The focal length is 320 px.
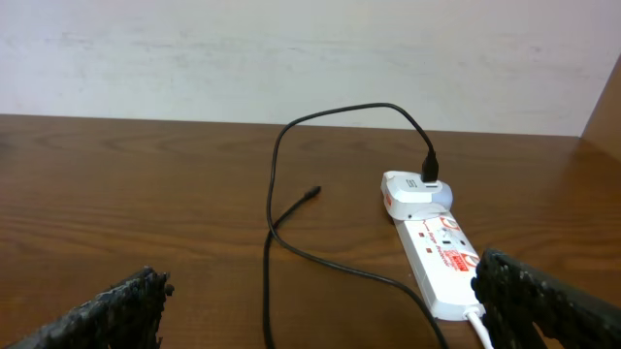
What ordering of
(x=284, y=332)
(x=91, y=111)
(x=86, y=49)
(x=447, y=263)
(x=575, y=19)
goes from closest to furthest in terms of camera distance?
(x=284, y=332) < (x=447, y=263) < (x=575, y=19) < (x=86, y=49) < (x=91, y=111)

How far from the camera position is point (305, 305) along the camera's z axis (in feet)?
0.887

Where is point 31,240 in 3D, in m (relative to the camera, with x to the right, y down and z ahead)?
(-0.288, 0.071, 0.326)

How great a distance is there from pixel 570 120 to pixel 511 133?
102 mm

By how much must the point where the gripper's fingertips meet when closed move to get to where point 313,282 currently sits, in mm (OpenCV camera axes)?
(6, 67, 197)

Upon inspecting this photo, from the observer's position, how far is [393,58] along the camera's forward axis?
0.538 meters

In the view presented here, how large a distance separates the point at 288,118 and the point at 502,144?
0.384 meters

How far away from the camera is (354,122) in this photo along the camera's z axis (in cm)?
59.6

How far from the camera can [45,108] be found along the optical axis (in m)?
0.605

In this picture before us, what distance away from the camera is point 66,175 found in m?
0.428

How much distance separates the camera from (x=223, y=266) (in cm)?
30.5

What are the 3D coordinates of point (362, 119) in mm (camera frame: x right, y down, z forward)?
(103, -101, 593)

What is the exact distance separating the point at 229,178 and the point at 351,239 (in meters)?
0.191

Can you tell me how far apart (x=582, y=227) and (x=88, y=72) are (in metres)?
0.790

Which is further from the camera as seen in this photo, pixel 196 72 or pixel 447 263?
pixel 196 72

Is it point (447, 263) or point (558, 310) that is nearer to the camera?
point (558, 310)

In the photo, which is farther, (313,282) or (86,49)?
(86,49)

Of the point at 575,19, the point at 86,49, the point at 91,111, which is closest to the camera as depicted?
the point at 575,19

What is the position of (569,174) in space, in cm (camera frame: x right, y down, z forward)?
(39.4, 0.1, 46.9)

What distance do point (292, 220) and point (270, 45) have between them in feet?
1.071

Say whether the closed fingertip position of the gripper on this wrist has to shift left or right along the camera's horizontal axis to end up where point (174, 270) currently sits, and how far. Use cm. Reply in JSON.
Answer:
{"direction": "left", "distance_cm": 12.7}

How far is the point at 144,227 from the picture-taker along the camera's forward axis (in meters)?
0.347

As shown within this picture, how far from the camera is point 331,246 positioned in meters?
0.331

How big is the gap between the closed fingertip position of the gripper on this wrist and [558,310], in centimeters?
6.0

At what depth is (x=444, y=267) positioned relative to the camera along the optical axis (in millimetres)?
275

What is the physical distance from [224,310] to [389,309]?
14.1 cm

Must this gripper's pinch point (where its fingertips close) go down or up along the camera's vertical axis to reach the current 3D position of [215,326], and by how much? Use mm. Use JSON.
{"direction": "down", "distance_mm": 89}
